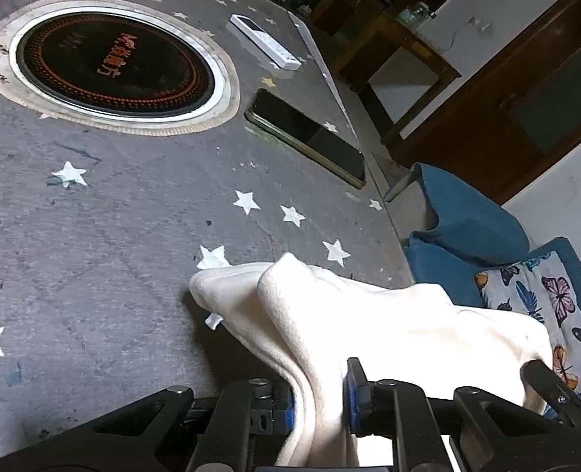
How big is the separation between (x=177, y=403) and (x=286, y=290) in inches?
2.55

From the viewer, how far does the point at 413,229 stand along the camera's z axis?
114.6 cm

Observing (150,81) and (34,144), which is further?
(150,81)

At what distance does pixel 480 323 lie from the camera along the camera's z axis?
213mm

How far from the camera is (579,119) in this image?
57.43 inches

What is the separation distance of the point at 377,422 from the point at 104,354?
14.3 cm

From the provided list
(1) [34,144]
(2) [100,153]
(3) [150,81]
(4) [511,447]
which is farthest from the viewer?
(3) [150,81]

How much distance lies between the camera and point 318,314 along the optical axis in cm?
13.7

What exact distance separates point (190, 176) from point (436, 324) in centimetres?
21.1

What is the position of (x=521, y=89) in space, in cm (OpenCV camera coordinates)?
(144.9, -99.5, 191.3)

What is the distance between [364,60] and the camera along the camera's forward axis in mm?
2962

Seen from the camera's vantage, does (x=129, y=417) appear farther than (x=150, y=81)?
No

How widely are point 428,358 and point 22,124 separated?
32.1 centimetres

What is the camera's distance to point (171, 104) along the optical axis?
33.6cm

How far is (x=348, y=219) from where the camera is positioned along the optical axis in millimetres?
379

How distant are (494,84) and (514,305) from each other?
1.52 meters

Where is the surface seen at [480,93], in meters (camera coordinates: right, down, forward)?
(1.173, -0.938, 2.009)

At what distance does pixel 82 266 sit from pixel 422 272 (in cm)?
100.3

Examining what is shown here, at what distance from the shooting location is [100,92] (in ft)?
0.95

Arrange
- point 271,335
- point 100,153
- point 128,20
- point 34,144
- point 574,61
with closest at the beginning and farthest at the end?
point 271,335
point 34,144
point 100,153
point 128,20
point 574,61

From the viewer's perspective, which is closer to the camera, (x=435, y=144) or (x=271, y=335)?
(x=271, y=335)

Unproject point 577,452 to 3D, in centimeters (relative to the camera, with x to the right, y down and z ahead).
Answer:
(5.6, 4.2, 4.7)

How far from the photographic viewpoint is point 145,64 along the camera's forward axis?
35.5cm
